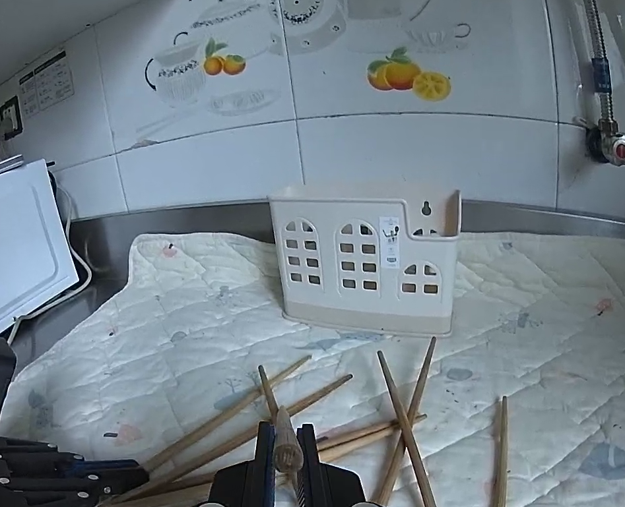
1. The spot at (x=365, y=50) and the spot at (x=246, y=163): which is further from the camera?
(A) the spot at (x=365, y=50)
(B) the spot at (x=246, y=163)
(B) the spot at (x=246, y=163)
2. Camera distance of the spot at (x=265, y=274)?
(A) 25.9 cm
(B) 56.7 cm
(B) 56.7 cm
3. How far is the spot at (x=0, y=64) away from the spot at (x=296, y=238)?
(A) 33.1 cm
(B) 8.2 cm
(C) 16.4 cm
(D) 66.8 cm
(D) 66.8 cm
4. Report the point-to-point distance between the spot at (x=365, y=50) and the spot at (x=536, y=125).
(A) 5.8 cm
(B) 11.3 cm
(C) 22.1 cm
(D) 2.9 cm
(C) 22.1 cm
